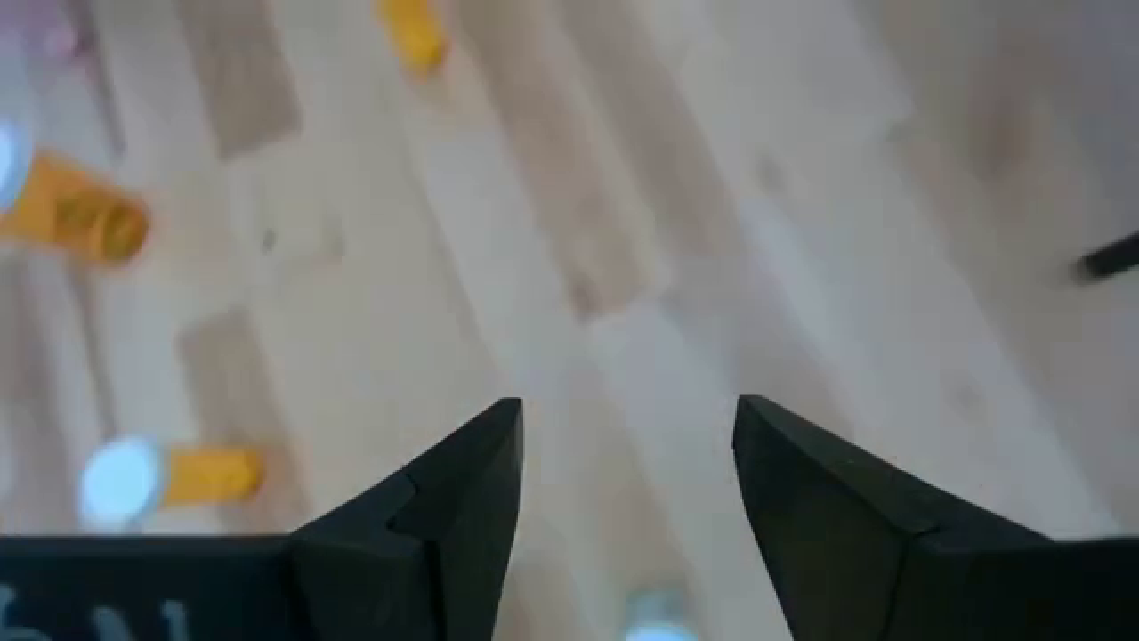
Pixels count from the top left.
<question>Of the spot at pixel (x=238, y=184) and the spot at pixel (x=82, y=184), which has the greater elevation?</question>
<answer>spot at pixel (x=82, y=184)</answer>
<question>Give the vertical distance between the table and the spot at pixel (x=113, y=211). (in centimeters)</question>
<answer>1.8</answer>
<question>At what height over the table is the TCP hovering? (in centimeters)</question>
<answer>13.0</answer>
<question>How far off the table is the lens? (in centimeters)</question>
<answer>24.1</answer>
